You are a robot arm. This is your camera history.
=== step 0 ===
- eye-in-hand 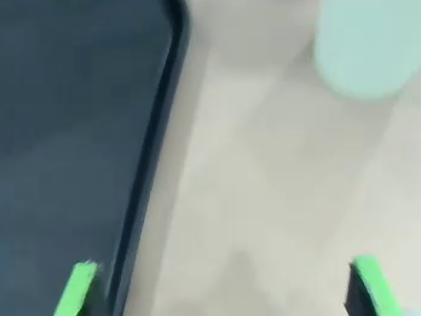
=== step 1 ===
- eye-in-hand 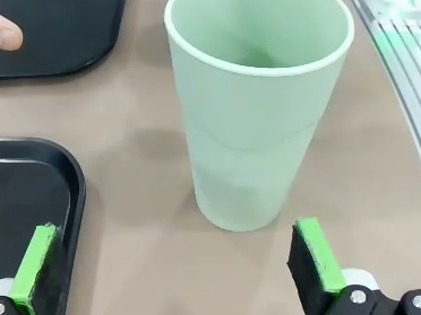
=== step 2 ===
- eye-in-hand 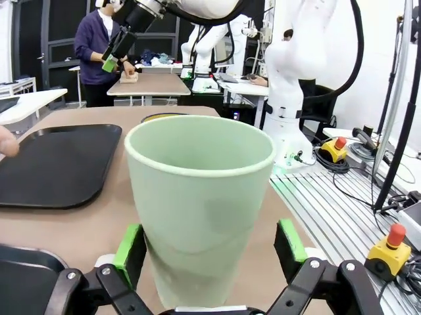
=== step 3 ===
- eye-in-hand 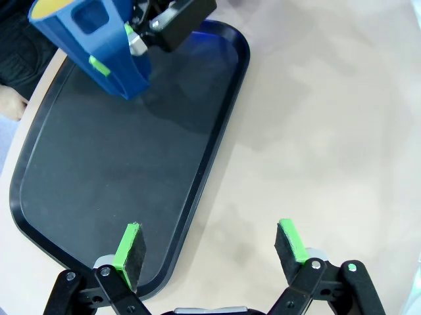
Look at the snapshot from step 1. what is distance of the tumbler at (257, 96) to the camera 0.162 m
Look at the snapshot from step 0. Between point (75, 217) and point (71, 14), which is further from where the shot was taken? Point (71, 14)
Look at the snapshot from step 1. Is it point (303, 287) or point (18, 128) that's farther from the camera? Point (18, 128)
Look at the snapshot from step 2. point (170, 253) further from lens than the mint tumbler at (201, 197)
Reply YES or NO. YES
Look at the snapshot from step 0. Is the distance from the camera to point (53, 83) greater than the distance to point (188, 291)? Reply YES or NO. YES
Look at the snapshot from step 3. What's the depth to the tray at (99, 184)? 0.251 m
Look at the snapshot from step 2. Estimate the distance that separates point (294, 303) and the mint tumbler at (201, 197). 0.055 m
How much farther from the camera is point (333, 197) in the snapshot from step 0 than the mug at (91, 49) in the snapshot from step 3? 0.133 m
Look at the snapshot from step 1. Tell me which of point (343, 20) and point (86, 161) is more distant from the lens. Point (86, 161)
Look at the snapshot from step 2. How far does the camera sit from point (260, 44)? 4.408 m
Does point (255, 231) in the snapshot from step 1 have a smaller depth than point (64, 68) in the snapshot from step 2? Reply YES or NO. YES
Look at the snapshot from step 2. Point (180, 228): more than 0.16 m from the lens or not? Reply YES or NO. NO
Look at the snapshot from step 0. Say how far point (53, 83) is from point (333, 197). 0.195 m
